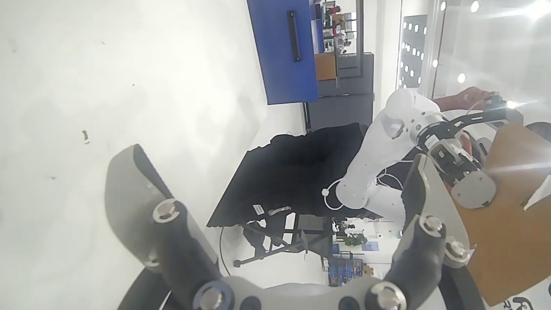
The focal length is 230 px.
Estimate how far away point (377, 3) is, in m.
6.518
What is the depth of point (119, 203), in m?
0.075
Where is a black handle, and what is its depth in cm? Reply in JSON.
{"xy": [289, 12], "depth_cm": 62.9}
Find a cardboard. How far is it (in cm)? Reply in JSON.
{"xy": [521, 247], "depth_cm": 28.4}
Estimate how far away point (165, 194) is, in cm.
8.1
